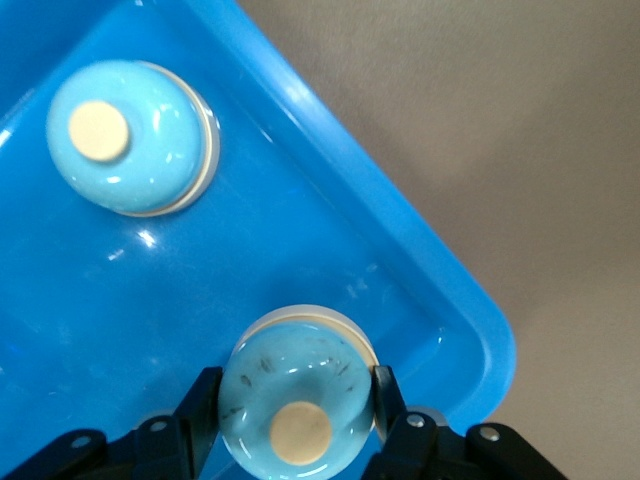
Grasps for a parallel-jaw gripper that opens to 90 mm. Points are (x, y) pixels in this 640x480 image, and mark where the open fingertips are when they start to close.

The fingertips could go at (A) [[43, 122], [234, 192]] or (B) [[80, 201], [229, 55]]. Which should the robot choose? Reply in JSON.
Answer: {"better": "A", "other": "blocked"}

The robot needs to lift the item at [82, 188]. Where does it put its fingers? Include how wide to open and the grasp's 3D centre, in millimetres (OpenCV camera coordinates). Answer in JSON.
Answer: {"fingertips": [[132, 240], [161, 42]], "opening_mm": 82, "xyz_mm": [-73, -40, 160]}

